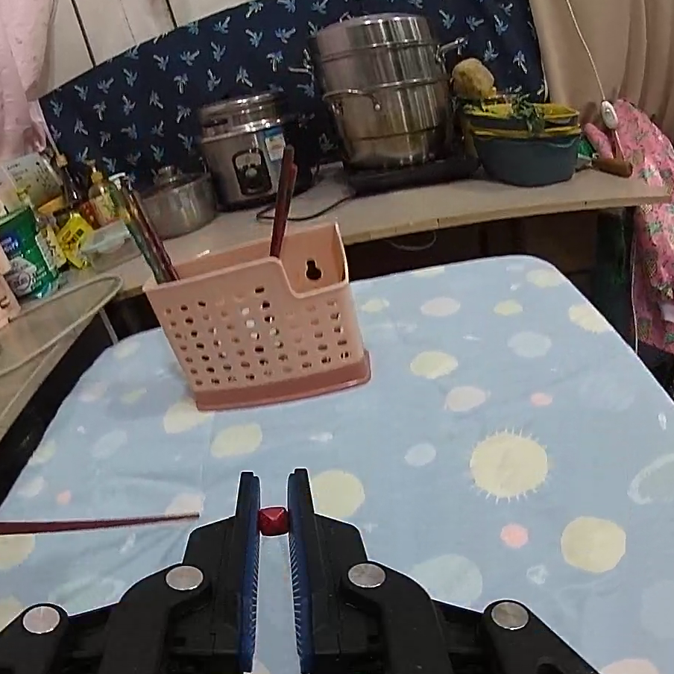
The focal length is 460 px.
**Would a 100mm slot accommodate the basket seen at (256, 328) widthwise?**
no

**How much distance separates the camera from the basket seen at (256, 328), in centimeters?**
41.9

